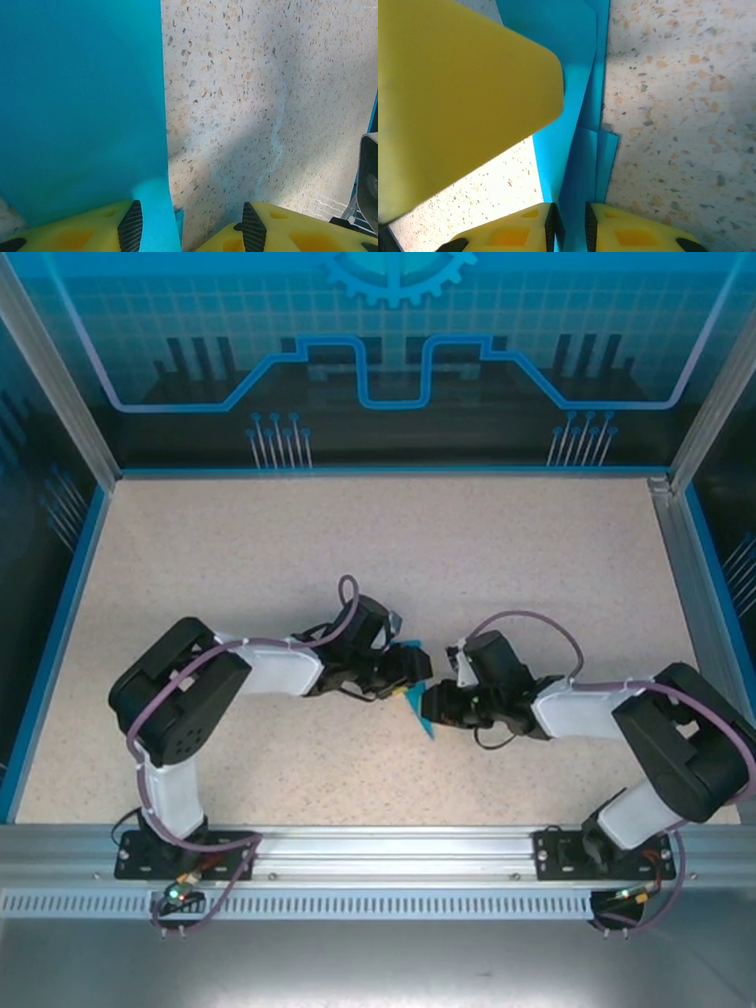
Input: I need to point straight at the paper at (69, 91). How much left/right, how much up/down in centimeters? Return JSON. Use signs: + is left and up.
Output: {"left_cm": 3.3, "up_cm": 4.8}
